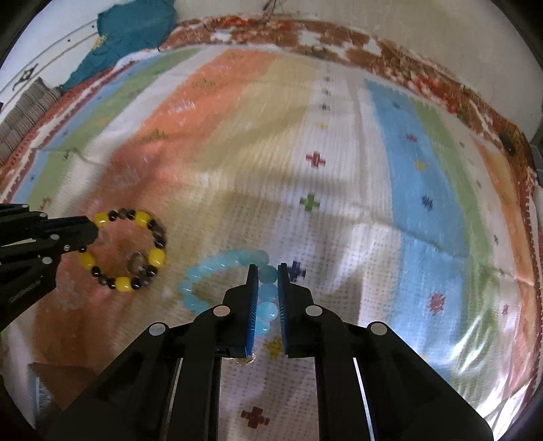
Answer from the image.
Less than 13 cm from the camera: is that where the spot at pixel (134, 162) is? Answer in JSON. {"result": false}
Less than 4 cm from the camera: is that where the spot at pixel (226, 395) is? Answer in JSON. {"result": false}
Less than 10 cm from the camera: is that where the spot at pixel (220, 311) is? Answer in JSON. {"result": true}
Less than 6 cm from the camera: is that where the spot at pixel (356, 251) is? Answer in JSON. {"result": false}
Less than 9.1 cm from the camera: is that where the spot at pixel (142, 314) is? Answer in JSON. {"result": false}
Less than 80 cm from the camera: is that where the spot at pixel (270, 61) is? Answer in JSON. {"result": true}
